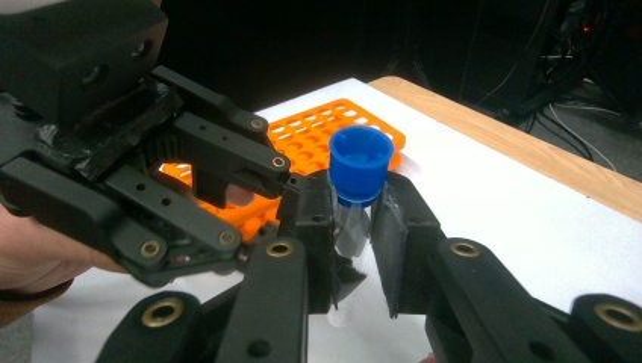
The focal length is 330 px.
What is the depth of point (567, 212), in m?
0.327
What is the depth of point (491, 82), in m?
1.412
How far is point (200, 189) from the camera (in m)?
0.169
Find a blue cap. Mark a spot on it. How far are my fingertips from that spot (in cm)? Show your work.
Where the fingertips would meet: at (346, 200), depth ≈ 11.2 cm
Blue cap: at (362, 147), depth ≈ 7.7 cm
Ahead = object depth − fingertip depth = 7.7 − 11.2 = -3.5 cm
Right of the fingertips ≈ 0.1 cm
Down from the fingertips ≈ -1.4 cm
Total distance = √(ahead² + right² + down²) = √((-3.5)² + 0.1² + (-1.4)²) = 3.8 cm
